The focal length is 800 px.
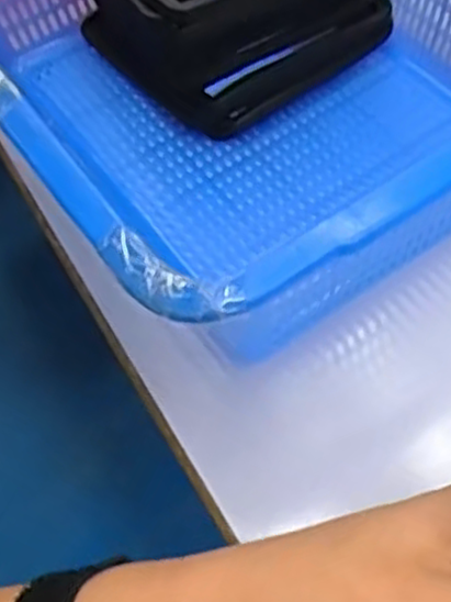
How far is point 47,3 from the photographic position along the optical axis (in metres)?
0.59

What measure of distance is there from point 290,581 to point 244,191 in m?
0.35

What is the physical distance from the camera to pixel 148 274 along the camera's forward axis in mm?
326

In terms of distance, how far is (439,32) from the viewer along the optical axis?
528 mm

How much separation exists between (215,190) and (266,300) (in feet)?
0.32

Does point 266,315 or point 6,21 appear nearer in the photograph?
point 266,315

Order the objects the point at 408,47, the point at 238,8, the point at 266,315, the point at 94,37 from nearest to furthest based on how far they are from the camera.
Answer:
the point at 266,315 < the point at 238,8 < the point at 408,47 < the point at 94,37

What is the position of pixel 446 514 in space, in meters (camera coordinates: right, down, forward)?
(0.059, 0.057, 0.203)

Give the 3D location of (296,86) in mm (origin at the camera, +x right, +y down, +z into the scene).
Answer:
(49, -140, 540)

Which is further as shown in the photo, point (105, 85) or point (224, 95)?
point (105, 85)

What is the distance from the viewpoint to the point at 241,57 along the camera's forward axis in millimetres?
514

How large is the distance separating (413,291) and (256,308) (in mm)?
91

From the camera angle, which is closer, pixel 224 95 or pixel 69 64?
pixel 224 95

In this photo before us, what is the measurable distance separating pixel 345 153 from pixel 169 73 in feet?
0.38

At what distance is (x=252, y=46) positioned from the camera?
1.687 ft

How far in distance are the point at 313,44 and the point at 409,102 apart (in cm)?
7.3

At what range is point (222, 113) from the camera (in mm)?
516

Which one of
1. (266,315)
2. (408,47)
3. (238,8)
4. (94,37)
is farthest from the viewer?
(94,37)

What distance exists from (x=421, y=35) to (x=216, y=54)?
0.466ft

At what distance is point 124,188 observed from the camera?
506 millimetres

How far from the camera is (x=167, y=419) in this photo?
0.42m

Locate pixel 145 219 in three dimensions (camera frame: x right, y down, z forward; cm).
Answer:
(-4.6, -4.7, 48.7)

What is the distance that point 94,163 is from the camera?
513 millimetres
